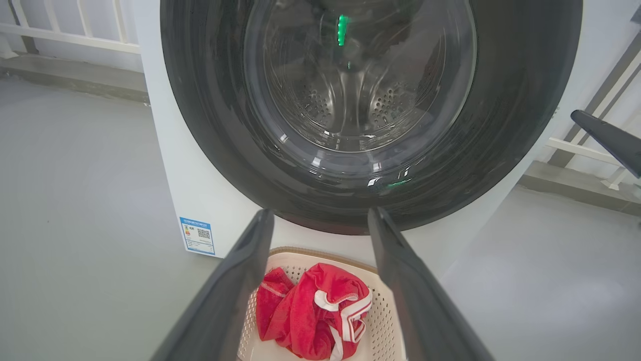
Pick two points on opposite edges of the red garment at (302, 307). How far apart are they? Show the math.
Real size ≈ 20.8 cm
Edge pixels: (257, 296), (364, 324)
Size in pixels = √((364 − 257)² + (324 − 296)²) = 111 px
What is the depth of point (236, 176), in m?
0.388
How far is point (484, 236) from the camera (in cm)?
85.4
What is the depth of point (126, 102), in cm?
113.4
